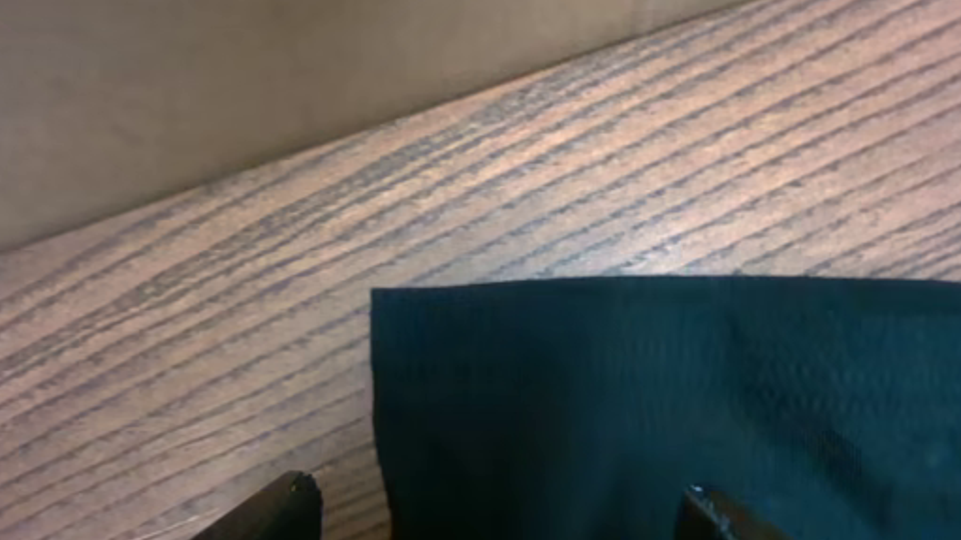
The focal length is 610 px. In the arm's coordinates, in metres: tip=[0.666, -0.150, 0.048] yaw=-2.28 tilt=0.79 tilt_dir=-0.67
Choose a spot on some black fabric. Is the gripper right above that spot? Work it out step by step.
Black fabric: pixel (862, 401)
Where the gripper would land: (503, 503)
Offset right in the image ≈ 0.080 m
Offset up in the image ≈ 0.022 m
Image right, in the arm's axes = (cos(yaw), sin(yaw)) = (cos(-2.28), sin(-2.28)) = (-0.651, -0.759)
Image up, in the arm's axes = (-sin(yaw), cos(yaw)) = (0.759, -0.651)
Move = offset right × image right + offset up × image up = 0.080 × (-0.651, -0.759) + 0.022 × (0.759, -0.651) = (-0.035, -0.075) m
Target = tip + move = (0.666, -0.150) + (-0.035, -0.075) = (0.631, -0.225) m
Distance to move = √((-0.035)² + (-0.075)²) = 0.083 m
Lined up (within 0.02 m)? 0.083 ≥ 0.02, so no
